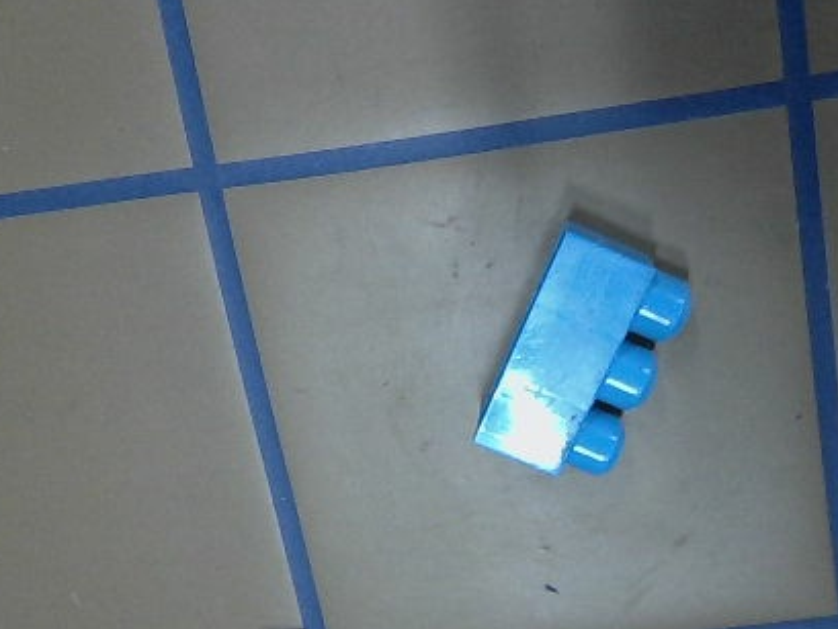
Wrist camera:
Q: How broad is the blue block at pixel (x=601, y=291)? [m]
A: approx. 0.057 metres
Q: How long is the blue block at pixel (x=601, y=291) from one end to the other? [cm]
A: approx. 9.4 centimetres
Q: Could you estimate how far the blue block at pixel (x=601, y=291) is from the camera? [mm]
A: approx. 362 millimetres
